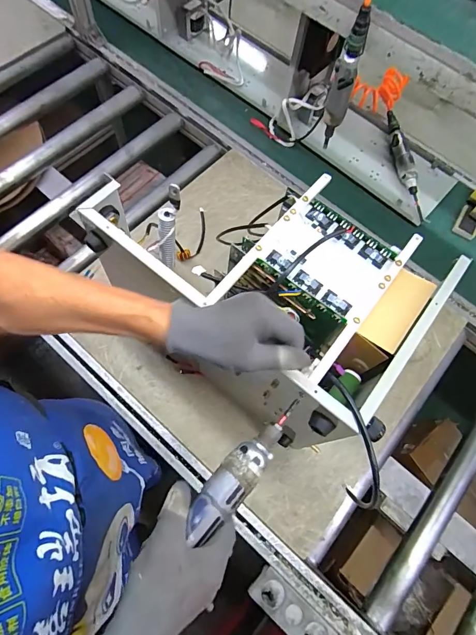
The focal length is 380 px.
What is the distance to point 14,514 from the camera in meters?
0.279

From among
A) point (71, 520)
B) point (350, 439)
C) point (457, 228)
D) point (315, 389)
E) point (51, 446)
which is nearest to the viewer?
point (71, 520)

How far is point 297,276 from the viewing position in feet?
1.637

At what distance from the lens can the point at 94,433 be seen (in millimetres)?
513

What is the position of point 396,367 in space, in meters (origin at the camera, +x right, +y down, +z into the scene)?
(0.187, 0.059, 0.448)

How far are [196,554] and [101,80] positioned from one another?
48.57 inches

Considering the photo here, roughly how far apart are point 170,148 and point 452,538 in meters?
1.423

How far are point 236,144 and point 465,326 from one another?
71.2cm

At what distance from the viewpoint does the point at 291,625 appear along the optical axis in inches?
24.27

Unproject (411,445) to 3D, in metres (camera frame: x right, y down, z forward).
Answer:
(0.499, 0.368, 1.085)

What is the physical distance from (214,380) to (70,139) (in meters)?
0.742

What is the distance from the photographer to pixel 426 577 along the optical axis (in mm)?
1059

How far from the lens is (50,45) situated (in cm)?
111.1

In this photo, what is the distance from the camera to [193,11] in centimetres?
101.2

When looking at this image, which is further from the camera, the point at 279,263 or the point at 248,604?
the point at 248,604

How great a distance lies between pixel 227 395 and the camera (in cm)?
73.4

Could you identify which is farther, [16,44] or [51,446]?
[16,44]

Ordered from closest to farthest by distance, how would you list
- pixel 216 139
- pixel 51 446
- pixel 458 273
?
pixel 51 446, pixel 458 273, pixel 216 139

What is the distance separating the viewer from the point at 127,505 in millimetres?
503

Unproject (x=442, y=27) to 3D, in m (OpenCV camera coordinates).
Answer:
(0.309, -0.439, 0.572)

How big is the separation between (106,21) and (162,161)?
420 mm

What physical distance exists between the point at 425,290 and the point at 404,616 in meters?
1.015

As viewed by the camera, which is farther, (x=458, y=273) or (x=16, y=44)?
(x=16, y=44)
